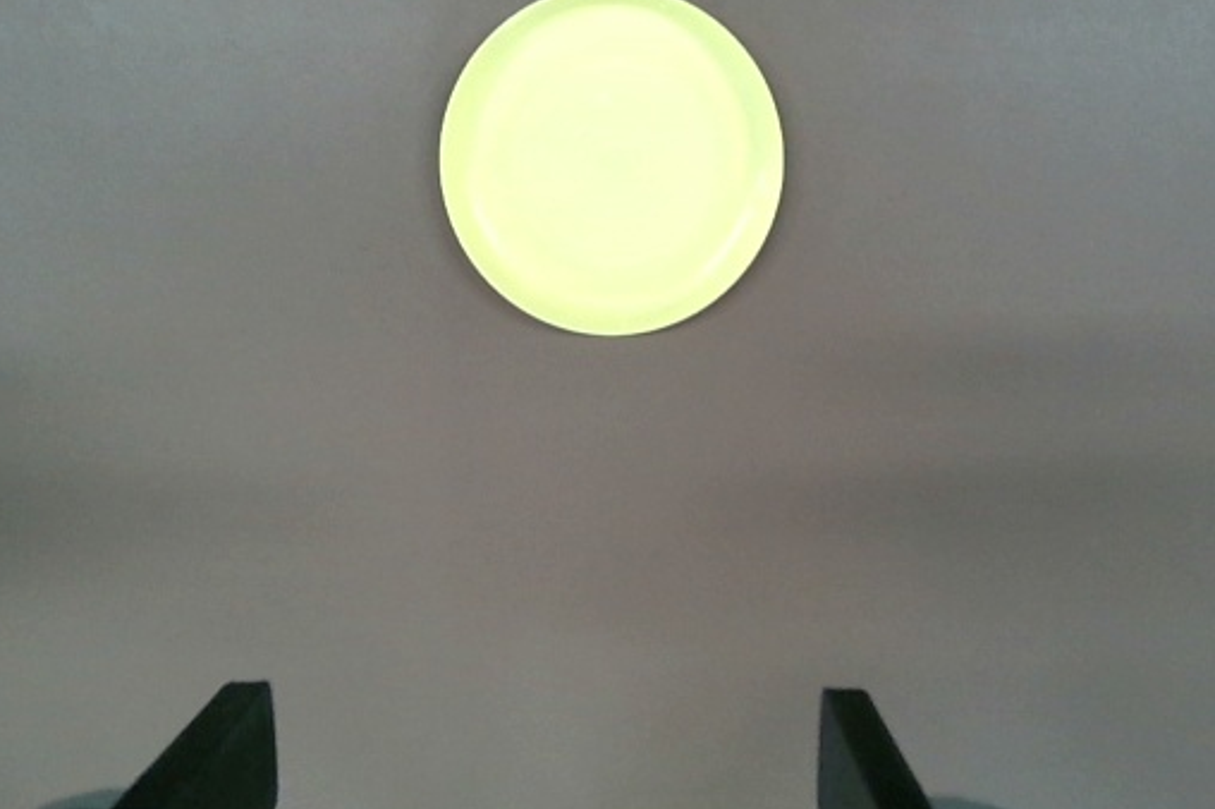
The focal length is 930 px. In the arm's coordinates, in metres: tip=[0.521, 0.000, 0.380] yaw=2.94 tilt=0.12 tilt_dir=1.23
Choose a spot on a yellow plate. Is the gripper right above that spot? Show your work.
Yellow plate: pixel (608, 125)
Going straight down, the gripper lands at: (602, 329)
Offset right in the image ≈ 0.006 m
Offset up in the image ≈ 0.112 m
Image right, in the arm's axes = (cos(yaw), sin(yaw)) = (cos(2.94), sin(2.94)) = (-0.980, 0.200)
Image up, in the arm's axes = (-sin(yaw), cos(yaw)) = (-0.200, -0.980)
Move = offset right × image right + offset up × image up = 0.006 × (-0.980, 0.200) + 0.112 × (-0.200, -0.980) = (-0.028, -0.109) m
New position = tip + move = (0.521, 0.000) + (-0.028, -0.109) = (0.493, -0.109) m
Length of the move = √((-0.028)² + (-0.109)²) = 0.113 m
Lined up (within 0.02 m)? 0.113 ≥ 0.02, so no
